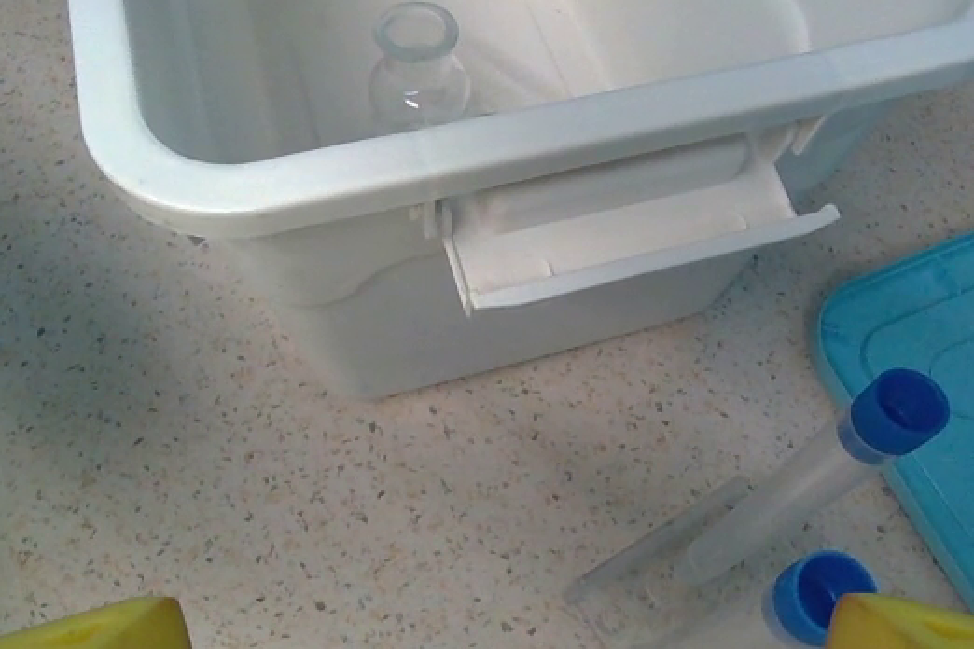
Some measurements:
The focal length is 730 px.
(1) How far does the hand need to go straight ahead to be even with the bin near <456, 168> (millimeters)? A rough figure will do. Use a full sentence.
Solution: The approach-axis offset between the TCP and the bin near <456, 168> is 88 mm.
(2) What translation, sideways and vertical only, points the jaws at the bin near <456, 168> (millimeters)? A rough figure will do. Use a full sentence.
Solution: The sideways and vertical offset from the gripper's axis to the bin near <456, 168> is 10 mm left and 41 mm up.
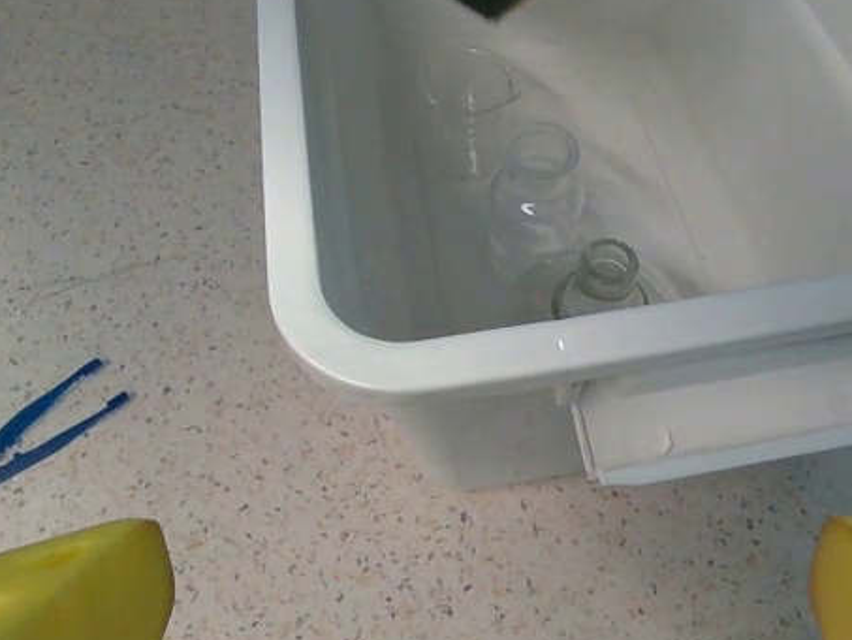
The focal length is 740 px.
(3) How far does the hand need to go straight ahead to be even with the thin blue plastic tweezers near <6, 454> (millimeters)? A rough figure will do. Use a full sentence.
Solution: The approach-axis offset between the TCP and the thin blue plastic tweezers near <6, 454> is 197 mm.
